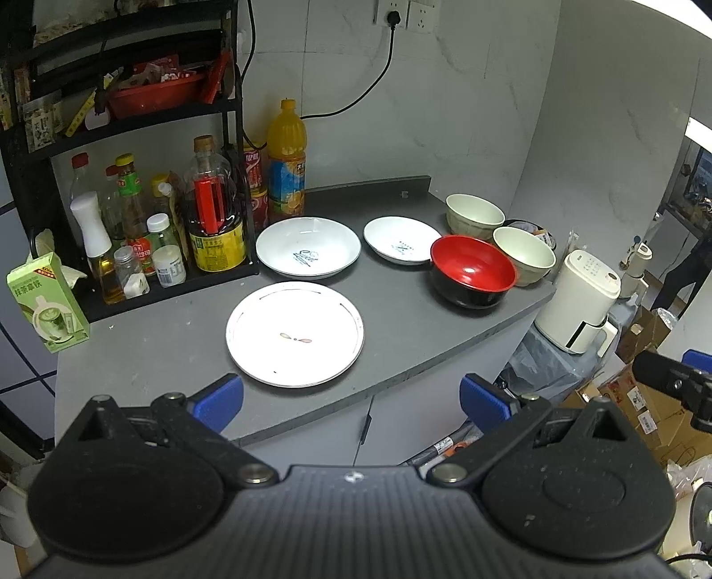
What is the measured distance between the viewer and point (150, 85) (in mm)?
323

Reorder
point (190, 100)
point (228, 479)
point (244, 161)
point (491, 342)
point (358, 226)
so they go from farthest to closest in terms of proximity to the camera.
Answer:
point (358, 226)
point (491, 342)
point (244, 161)
point (190, 100)
point (228, 479)

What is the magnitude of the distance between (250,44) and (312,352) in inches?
22.66

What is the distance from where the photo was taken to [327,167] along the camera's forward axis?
75.9 cm

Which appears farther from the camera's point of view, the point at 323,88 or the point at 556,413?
the point at 323,88

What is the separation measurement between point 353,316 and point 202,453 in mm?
429

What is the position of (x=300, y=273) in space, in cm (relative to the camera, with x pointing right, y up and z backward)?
(-9.8, 4.2, -58.8)

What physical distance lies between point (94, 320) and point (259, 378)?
348 mm

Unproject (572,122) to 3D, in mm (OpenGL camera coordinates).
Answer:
(803, 643, -897)

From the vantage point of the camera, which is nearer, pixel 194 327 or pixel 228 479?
pixel 228 479

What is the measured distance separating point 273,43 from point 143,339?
59.5 centimetres

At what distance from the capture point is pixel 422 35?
2.023ft

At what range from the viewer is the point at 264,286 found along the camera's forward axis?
0.568 metres

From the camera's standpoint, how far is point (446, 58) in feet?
2.263

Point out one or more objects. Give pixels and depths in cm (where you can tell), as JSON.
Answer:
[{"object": "grey countertop", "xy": [401, 312], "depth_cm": 55.1}, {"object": "smaller white saucer", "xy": [402, 240], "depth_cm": 71.2}, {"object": "glossy red-and-black bowl", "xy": [473, 277]}]

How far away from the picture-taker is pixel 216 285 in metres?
0.557

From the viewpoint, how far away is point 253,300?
0.498 metres

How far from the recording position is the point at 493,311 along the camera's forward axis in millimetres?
577
